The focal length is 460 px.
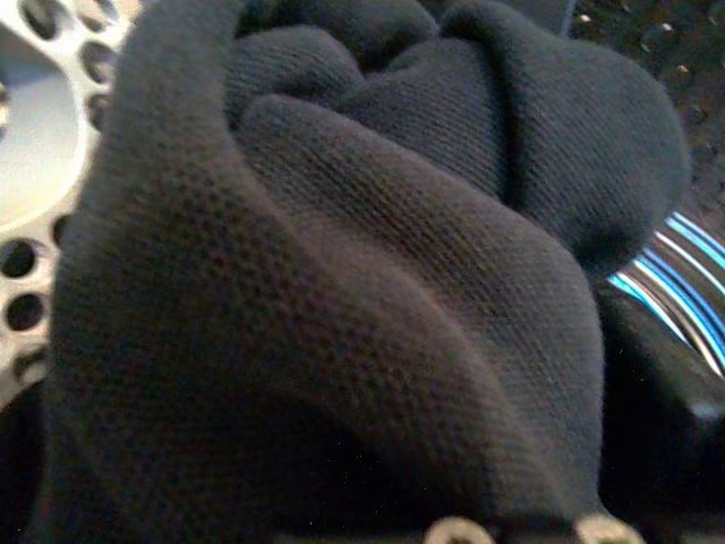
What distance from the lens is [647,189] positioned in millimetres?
68

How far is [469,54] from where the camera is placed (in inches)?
2.61

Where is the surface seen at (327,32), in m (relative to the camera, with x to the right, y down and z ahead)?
(-0.005, -0.037, 0.072)

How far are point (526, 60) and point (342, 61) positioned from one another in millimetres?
26

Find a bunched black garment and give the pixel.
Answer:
(341, 285)

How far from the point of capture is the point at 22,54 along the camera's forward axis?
2.25 inches

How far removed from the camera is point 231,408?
56 mm

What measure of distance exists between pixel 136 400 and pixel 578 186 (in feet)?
0.209

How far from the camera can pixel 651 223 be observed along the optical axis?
7.0 centimetres

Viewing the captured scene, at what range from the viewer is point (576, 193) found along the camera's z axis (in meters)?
0.063

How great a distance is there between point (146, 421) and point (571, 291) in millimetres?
55

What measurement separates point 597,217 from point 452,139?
0.024 m

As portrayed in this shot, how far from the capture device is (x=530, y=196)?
61mm

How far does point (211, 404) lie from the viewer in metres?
0.056

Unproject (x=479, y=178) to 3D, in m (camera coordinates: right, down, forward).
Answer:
(0.016, -0.012, 0.062)
